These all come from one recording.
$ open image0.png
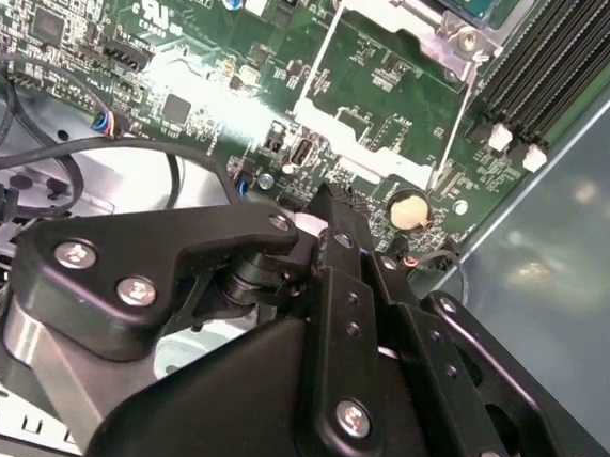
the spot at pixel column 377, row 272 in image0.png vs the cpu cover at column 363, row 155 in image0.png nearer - the spot at pixel column 377, row 272 in image0.png
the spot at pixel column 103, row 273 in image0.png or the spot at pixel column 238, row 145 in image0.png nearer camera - the spot at pixel column 103, row 273 in image0.png
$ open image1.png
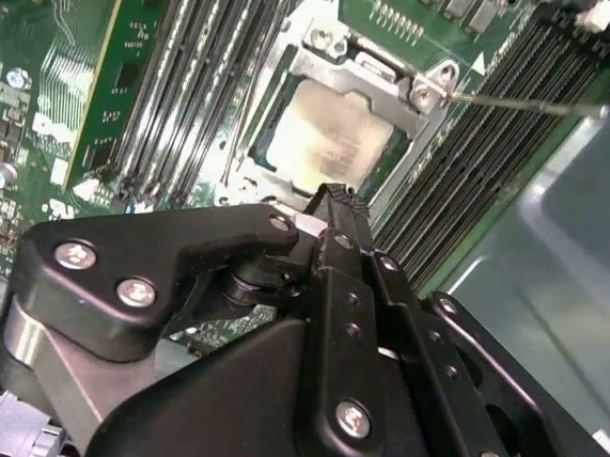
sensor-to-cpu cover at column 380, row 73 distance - 6.5 inches
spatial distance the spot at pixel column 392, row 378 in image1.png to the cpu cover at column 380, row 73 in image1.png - 4.7 inches
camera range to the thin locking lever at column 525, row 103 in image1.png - 6.8 inches
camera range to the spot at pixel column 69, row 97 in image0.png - 7.6 inches
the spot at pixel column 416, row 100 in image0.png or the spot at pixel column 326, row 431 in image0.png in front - the spot at pixel column 326, row 431 in image0.png
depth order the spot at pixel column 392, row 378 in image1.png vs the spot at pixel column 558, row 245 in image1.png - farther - the spot at pixel column 558, row 245 in image1.png
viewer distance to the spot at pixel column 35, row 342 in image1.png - 2.7 inches
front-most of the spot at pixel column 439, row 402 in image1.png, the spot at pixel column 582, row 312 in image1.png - the spot at pixel column 439, row 402 in image1.png
